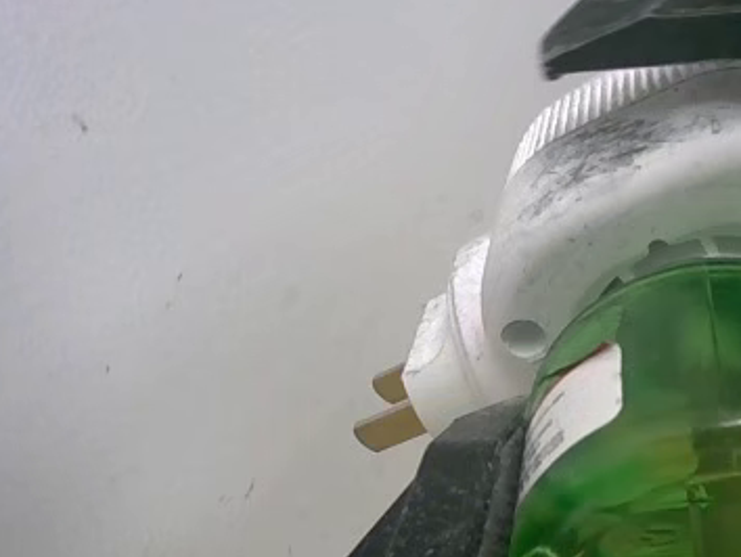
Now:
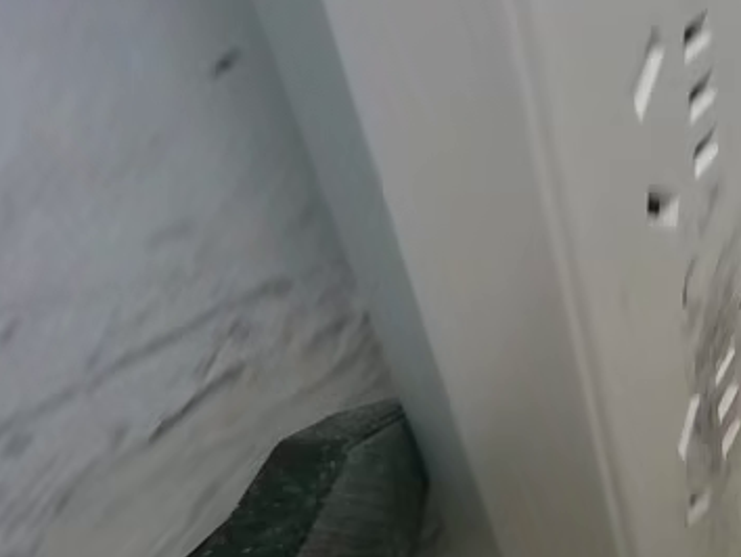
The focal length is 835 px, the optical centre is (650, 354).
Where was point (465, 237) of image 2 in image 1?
out of view
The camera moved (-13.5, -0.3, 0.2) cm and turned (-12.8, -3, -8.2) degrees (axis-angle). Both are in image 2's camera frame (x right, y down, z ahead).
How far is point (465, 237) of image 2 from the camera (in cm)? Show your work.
In image 1: out of view, so can't triangulate
Depth by eye ~ 7.3 cm
